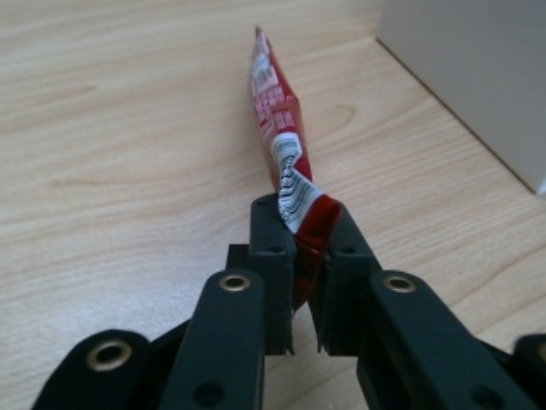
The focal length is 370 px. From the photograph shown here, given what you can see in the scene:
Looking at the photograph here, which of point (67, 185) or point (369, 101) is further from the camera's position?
point (369, 101)

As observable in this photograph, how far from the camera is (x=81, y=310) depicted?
120mm

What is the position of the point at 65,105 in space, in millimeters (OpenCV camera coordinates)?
(-101, -49, 176)

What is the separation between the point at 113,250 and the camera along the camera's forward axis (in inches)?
5.25

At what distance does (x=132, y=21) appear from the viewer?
0.724 feet

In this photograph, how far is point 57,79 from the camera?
7.33 inches

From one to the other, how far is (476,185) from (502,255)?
3.3 centimetres

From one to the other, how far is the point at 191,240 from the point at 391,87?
132 mm

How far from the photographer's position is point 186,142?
0.544ft

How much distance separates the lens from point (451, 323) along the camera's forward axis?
6.2cm

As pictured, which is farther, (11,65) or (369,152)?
(11,65)

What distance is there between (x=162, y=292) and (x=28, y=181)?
0.258 feet

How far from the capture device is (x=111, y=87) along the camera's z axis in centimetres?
18.5

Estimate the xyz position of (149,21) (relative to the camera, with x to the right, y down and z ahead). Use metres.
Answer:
(-0.075, -0.112, 0.221)

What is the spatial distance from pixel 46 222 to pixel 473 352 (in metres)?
0.143

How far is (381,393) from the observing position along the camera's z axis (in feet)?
0.221

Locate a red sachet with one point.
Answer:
(277,111)

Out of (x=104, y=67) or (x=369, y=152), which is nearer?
(x=369, y=152)
